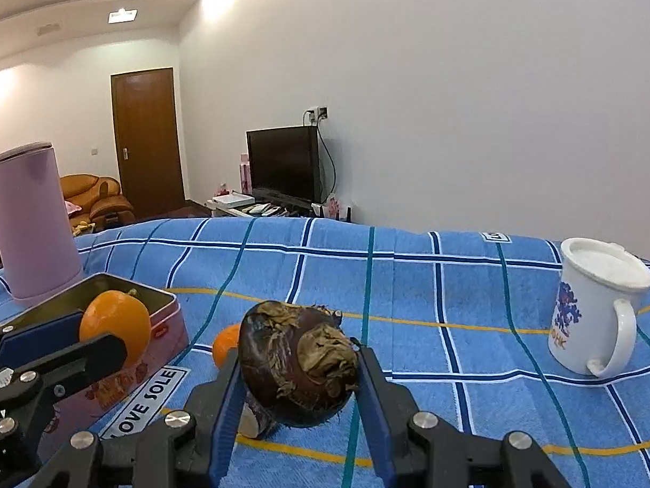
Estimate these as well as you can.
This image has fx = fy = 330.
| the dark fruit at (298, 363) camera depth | 3.8 inches |
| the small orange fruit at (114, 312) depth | 5.2 inches |
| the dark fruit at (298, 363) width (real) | 1.5 inches |
